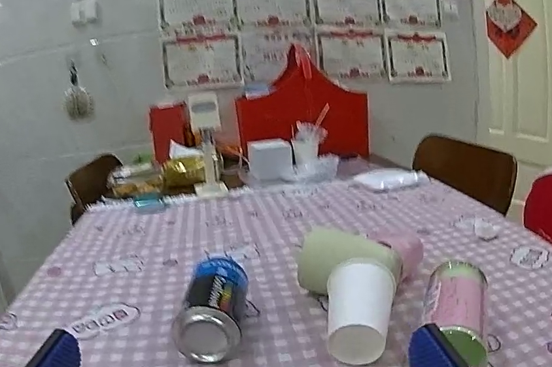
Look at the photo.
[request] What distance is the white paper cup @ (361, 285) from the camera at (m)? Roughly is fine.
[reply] 0.37
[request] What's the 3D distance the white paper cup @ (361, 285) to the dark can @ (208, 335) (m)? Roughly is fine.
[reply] 0.15
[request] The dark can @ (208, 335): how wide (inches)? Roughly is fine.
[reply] 2
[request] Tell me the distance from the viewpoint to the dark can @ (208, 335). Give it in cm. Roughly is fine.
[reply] 35
